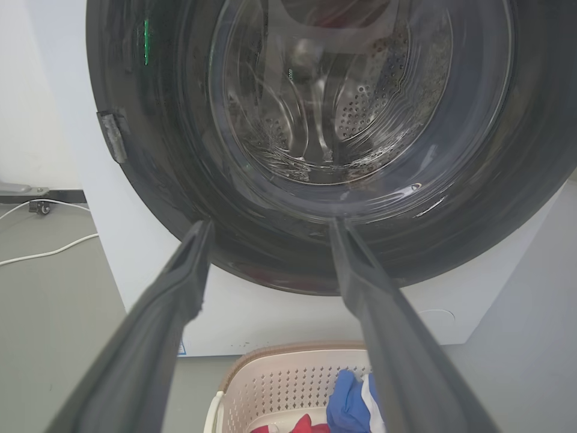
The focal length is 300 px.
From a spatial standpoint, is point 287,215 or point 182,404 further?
point 182,404

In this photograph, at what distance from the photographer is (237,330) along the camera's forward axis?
487mm

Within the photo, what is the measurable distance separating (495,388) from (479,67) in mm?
558

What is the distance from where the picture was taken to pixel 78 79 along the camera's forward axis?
260mm

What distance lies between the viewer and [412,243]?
1.198ft

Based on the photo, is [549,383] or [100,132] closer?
[100,132]

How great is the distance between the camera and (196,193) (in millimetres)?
315

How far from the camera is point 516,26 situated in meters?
0.254

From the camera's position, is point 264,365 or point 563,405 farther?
point 563,405

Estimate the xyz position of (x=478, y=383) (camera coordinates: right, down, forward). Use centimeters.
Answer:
(35.1, 31.0, 54.1)

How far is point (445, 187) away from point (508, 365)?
0.466 metres

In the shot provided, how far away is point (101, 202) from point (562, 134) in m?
0.507

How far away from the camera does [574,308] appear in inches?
27.34

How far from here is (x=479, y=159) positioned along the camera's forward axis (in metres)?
0.326

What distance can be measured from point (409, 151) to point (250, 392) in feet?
1.313

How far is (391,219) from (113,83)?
327mm

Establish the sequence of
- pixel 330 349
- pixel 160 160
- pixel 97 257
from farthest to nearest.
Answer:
1. pixel 97 257
2. pixel 330 349
3. pixel 160 160

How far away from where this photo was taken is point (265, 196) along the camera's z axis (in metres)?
0.359

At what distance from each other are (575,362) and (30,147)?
58.86 inches

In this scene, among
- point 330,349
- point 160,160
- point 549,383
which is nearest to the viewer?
point 160,160

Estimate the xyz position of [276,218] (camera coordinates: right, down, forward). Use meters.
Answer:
(-0.016, 0.002, 0.359)

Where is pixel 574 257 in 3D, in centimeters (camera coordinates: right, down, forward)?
(85.1, 12.2, 85.5)

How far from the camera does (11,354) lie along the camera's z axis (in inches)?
21.26
